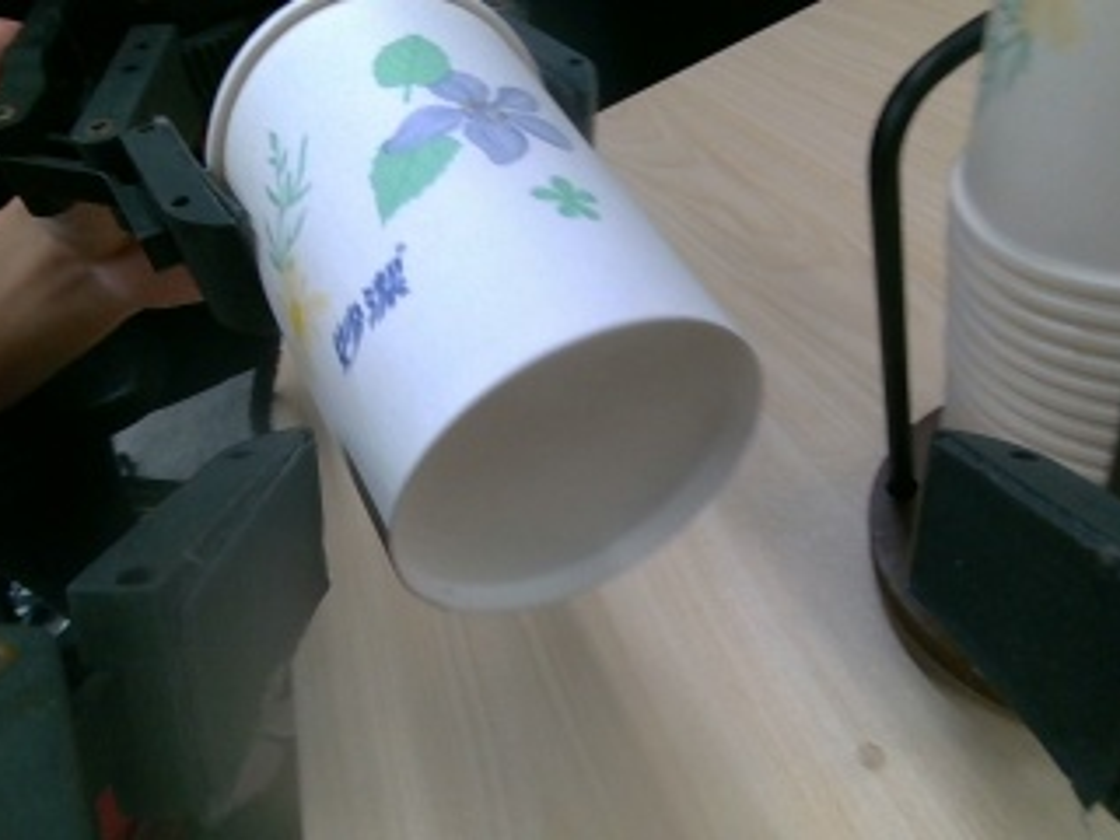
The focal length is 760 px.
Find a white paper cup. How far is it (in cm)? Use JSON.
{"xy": [526, 358], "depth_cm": 8.1}
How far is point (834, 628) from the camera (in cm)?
20.8
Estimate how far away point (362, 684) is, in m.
0.248
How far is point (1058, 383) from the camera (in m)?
0.133
